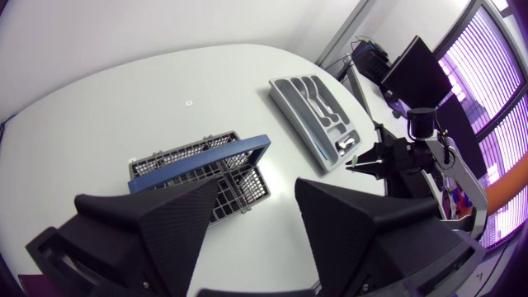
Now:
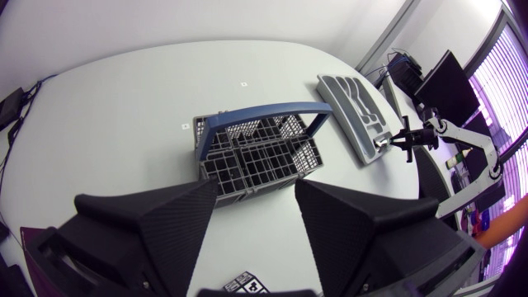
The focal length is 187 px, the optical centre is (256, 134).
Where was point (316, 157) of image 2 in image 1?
[261, 186]
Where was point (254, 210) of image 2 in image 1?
[209, 240]
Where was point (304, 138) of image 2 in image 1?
[247, 168]
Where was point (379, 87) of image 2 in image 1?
[342, 77]
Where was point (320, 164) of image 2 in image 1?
[266, 194]
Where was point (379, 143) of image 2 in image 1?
[343, 144]
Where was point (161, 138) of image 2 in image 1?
[111, 176]
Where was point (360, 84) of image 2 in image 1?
[319, 82]
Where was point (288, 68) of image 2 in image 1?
[238, 76]
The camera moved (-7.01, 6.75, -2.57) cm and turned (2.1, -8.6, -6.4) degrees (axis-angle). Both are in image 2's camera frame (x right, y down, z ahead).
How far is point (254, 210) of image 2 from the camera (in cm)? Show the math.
Match in image 1: (209, 240)
Lens distortion: too large to triangulate
Depth: about 37.6 cm
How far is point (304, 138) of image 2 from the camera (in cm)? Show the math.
Match in image 1: (247, 168)
Lens distortion: small
Without the rotation = (247, 168) rotated by (-2.1, 8.6, 6.4) degrees = (271, 176)
Shift in y = 176 - 138 = 38 px
Pixels from centre = 176 - 134 = 42 px
Depth = (focal length * move down - pixels from centre * move ahead) / shift = (187 * 6.75 - 42 * (-2.57)) / 38 = (1262.25 - (-107.94)) / 38 = 1370.19 / 38 = 36.1 cm
